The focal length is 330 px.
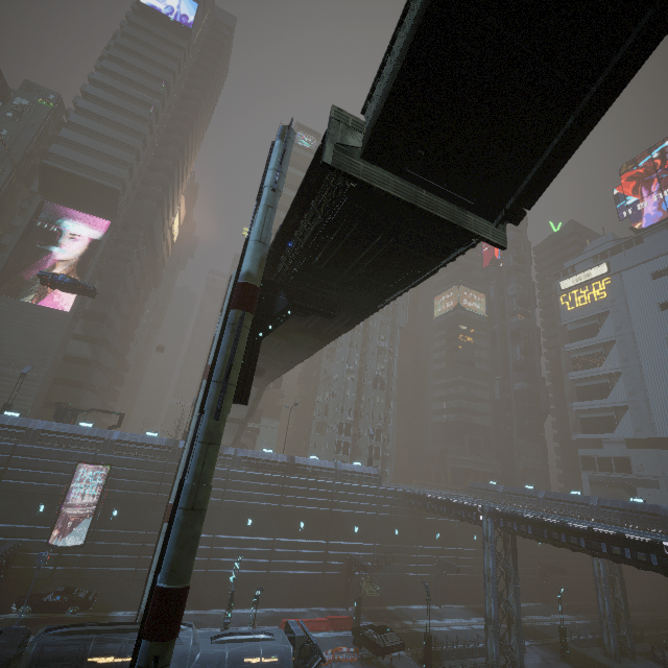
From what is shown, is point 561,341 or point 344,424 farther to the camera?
point 561,341

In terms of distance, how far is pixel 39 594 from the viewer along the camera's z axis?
25828mm

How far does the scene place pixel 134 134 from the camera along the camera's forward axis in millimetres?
49844

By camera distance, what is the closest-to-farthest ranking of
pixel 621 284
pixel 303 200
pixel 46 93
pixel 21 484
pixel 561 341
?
pixel 303 200 < pixel 21 484 < pixel 46 93 < pixel 621 284 < pixel 561 341

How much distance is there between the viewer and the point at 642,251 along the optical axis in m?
60.8

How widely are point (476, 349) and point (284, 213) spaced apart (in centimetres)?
5117

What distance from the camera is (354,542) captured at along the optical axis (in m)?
37.9

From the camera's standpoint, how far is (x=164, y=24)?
57.7 meters

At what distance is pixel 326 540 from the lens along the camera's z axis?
36.8 m

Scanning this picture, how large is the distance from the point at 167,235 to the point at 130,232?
17.3m

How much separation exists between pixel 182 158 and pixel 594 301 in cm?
8371

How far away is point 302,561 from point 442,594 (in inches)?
738

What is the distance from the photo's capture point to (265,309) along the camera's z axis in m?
12.7

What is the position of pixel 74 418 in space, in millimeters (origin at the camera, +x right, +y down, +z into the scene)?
(-26258, 8506, 33812)

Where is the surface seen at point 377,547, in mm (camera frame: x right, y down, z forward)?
(4985, 24564, 38438)

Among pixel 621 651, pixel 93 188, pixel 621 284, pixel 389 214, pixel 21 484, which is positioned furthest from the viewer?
pixel 621 284

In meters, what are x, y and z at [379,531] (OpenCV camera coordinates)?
(5.34, 23.26, 39.28)

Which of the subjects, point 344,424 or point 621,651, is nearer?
point 621,651

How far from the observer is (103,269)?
158 feet

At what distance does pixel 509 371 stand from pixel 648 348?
76.5 ft

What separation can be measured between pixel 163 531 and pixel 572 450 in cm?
8680

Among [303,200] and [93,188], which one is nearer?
[303,200]

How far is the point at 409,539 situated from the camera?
1596 inches
